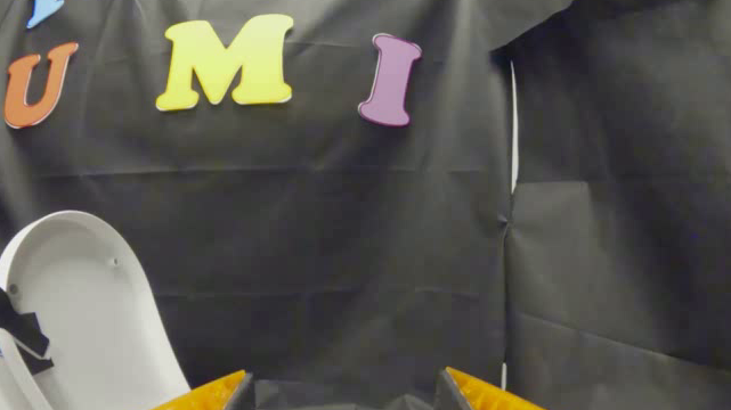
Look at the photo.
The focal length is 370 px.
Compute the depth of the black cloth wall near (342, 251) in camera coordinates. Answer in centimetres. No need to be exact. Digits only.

105

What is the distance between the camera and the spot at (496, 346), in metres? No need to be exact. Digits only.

0.94

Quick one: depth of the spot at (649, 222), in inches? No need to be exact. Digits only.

22

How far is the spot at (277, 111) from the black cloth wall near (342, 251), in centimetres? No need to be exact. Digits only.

49

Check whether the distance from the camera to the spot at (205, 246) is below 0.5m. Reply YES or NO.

NO.

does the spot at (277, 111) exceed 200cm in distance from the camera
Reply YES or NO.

NO.

